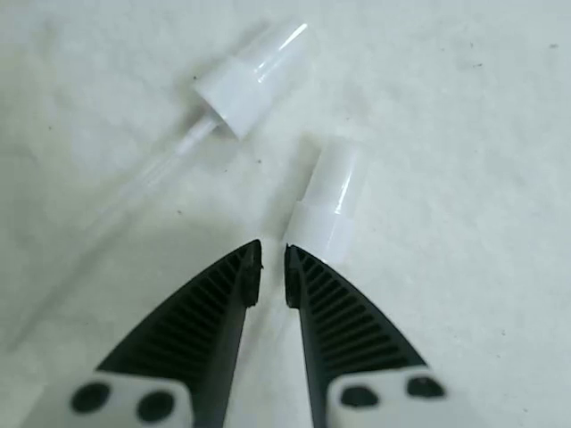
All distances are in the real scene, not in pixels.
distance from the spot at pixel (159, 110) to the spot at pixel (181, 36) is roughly 27 millimetres
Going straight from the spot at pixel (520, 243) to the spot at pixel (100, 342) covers 166 millimetres.
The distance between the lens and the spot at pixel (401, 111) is 155 millimetres.
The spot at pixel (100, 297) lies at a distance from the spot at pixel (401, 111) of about 132 millimetres.
